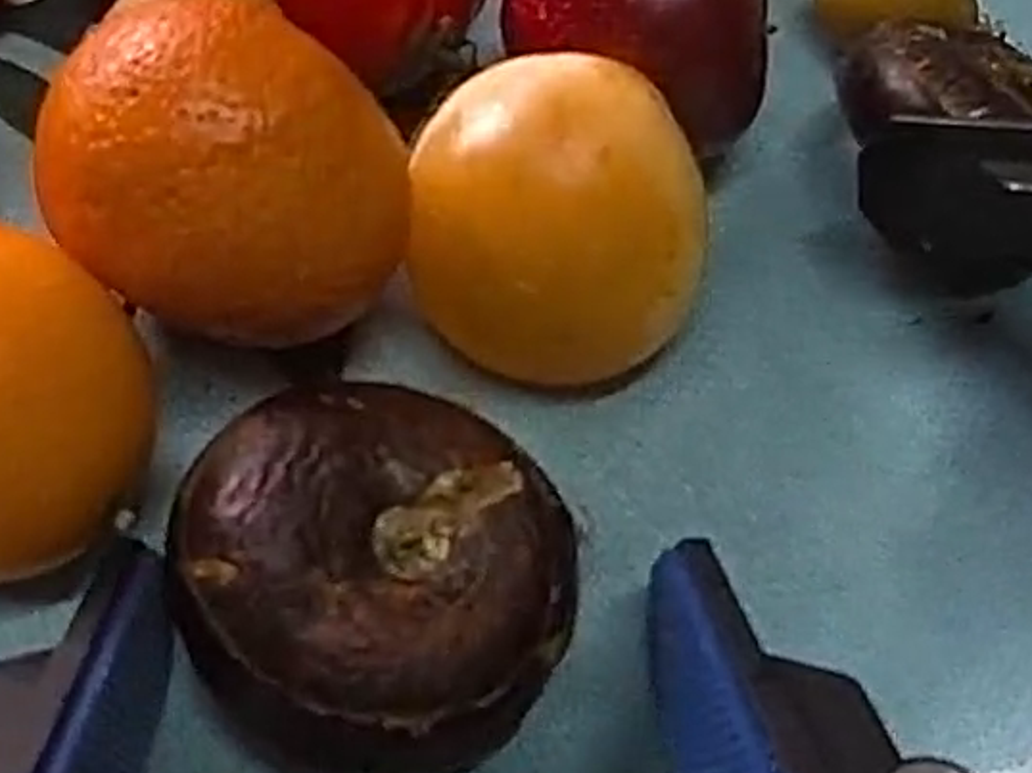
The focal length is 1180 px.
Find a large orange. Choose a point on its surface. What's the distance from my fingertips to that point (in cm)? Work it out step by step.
Where the fingertips would meet: pixel (403, 568), depth: about 13.1 cm
Large orange: pixel (217, 165), depth: about 11.9 cm
Forward = object depth - fingertip depth = 11.9 - 13.1 = -1.2 cm
Right of the fingertips: about -1.9 cm
Down from the fingertips: about -4.4 cm
Straight-line distance = sqrt(forward^2 + right^2 + down^2) = sqrt((-1.2)^2 + (-1.9)^2 + (-4.4)^2) = 4.9 cm
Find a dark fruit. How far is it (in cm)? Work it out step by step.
Pixel: (367, 555)
Edges: (171, 588), (576, 588)
Size in pixels = 576 - 171 = 405 px
Physical size: about 4.0 cm
Distance from the camera = focal length * physical size / size in pixels = 1180 * 4.0 / 405 = 11.7 cm
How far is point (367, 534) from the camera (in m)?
0.112
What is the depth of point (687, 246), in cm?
13.5
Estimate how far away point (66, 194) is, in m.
0.122
